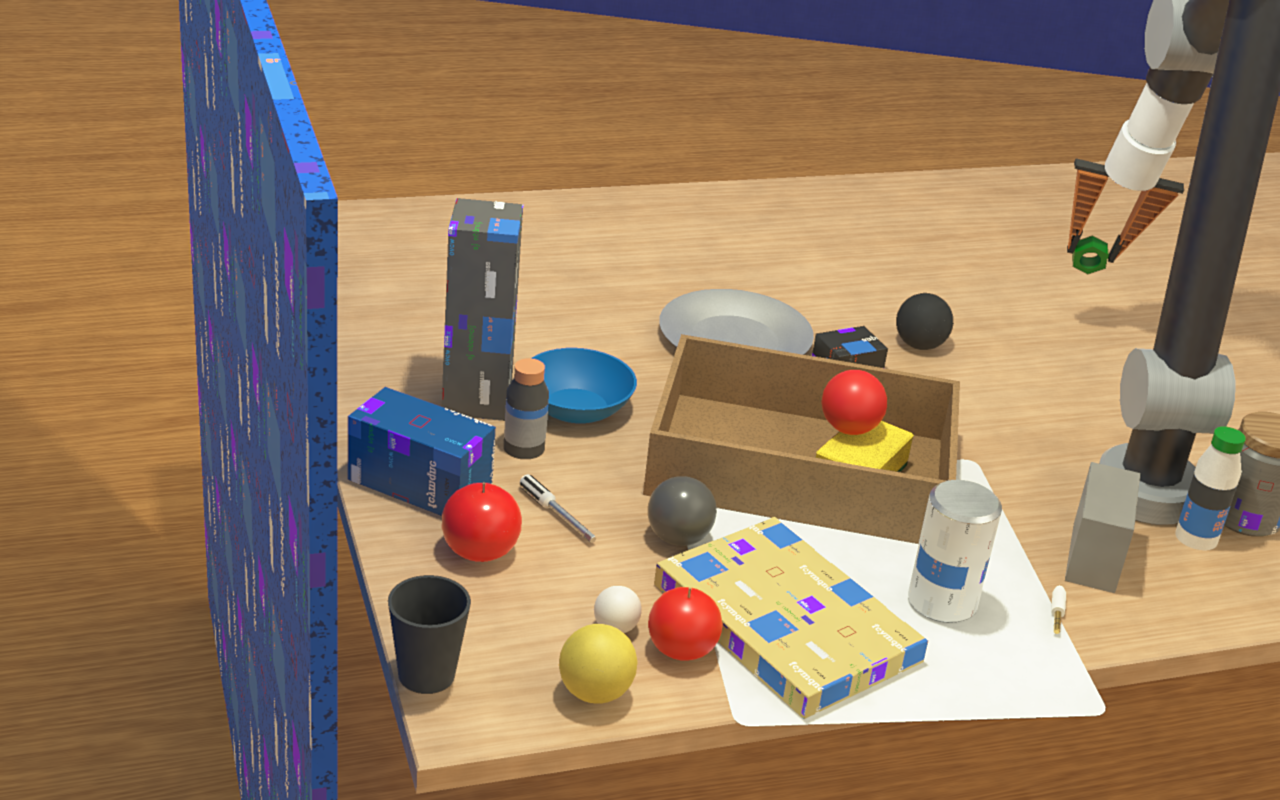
The straight-line distance between the can at (x=954, y=550) and the ball at (x=854, y=402) is 0.24 m.
The cup at (x=428, y=645) lies at roughly 1.45 m from the camera.
The ball at (x=854, y=402) sits 1.77 m from the camera.
From where the picture was taken, the can at (x=954, y=550) is about 1.59 m away.
The estimated depth of pixel (x=1234, y=412) from the camera is 2.01 m.
